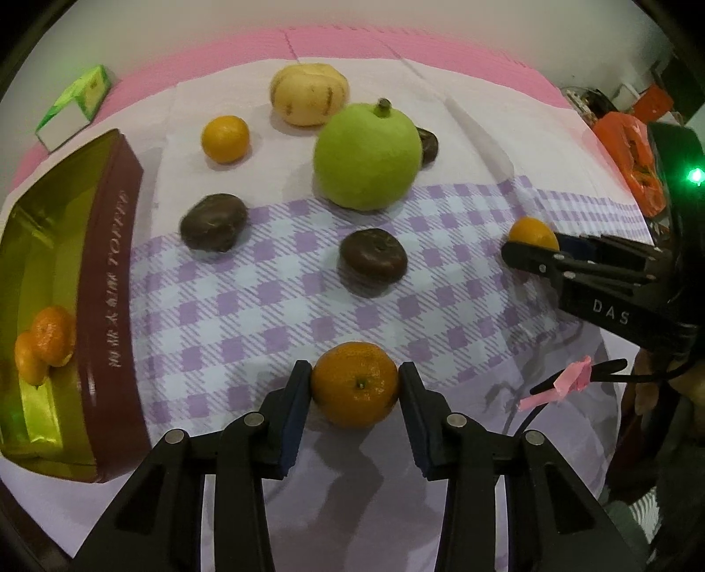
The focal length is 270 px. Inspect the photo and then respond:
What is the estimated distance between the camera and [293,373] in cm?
10.1

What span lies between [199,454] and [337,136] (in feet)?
0.50

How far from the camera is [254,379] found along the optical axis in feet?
0.43

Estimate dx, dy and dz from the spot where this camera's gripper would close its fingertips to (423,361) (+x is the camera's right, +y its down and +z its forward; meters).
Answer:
(0.040, 0.001, 0.016)

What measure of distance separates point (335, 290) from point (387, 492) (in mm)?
120

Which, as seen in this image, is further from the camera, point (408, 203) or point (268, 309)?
point (408, 203)

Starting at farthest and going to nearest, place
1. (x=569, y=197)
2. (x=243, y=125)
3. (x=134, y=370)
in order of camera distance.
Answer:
(x=569, y=197)
(x=243, y=125)
(x=134, y=370)

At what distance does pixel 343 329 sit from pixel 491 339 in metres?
0.10

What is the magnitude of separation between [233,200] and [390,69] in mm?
276

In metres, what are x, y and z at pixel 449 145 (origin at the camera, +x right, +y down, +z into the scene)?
(0.088, -0.140, 0.208)

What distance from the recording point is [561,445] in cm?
14.3

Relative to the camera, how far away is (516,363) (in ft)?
0.51

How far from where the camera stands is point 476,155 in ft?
0.69

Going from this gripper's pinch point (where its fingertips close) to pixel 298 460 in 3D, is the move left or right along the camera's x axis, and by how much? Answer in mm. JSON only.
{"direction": "left", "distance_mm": 28}

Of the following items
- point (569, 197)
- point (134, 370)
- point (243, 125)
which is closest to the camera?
point (134, 370)

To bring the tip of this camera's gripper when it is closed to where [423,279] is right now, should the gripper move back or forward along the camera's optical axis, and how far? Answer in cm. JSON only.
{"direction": "forward", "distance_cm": 3.1}

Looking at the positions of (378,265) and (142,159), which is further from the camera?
(142,159)

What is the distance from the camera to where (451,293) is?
16.2 cm

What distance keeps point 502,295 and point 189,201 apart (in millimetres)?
228

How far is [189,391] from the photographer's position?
122mm

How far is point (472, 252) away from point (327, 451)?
6.12 inches

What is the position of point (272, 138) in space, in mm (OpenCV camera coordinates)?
(-64, -127, 181)

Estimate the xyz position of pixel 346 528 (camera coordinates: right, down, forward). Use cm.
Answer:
(-0.4, 13.0, 11.2)

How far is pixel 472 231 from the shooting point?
18.0cm

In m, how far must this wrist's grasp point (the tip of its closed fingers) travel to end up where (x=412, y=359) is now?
0.04

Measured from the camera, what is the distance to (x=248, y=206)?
6.27 inches

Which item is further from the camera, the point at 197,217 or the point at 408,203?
the point at 408,203
